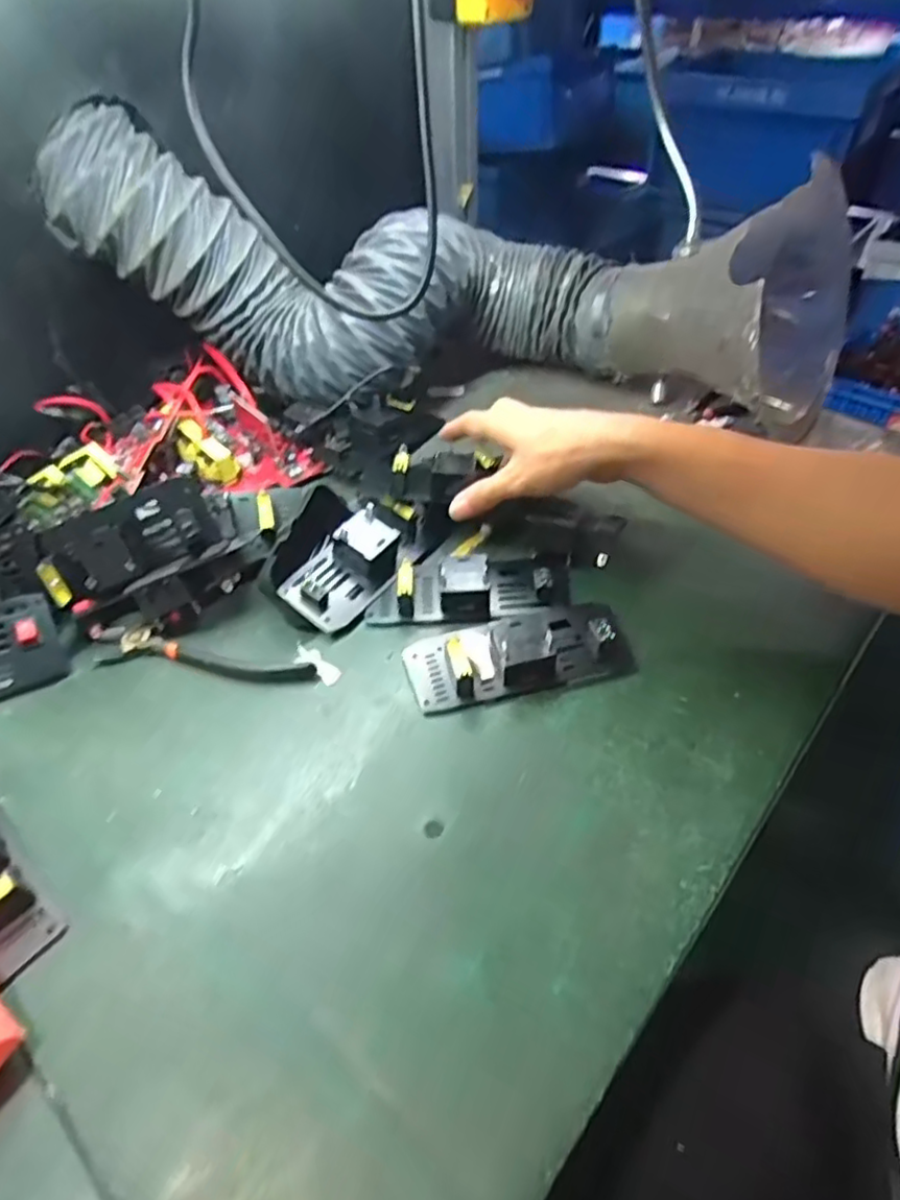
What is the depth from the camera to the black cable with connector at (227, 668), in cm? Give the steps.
Opposite edges: (117, 646), (340, 672)
Real size across the line of sight: about 14.8 cm
Size in pixels = sqrt((340 - 117)^2 + (672 - 646)^2) = 225 px
Focal length: about 680 px
Distance from the camera = focal length * real size / size in pixels = 680 * 14.8 / 225 = 44.7 cm
